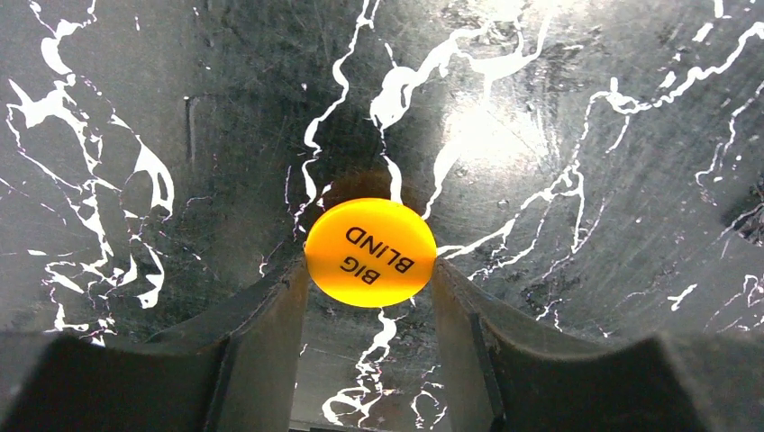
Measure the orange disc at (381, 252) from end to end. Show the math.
Physical size ≈ 4.7 cm
Edges: (305, 252), (435, 252)
Apparent size = 435 - 305 = 130 px
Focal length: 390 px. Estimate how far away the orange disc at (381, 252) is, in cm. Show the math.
Depth = focal length * physical size / apparent size = 390 * 4.7 / 130 = 14.1 cm
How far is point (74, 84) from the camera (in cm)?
12.0
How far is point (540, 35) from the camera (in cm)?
11.6
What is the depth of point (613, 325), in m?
0.183
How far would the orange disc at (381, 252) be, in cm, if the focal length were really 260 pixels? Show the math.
Depth = focal length * physical size / apparent size = 260 * 4.7 / 130 = 9.4 cm
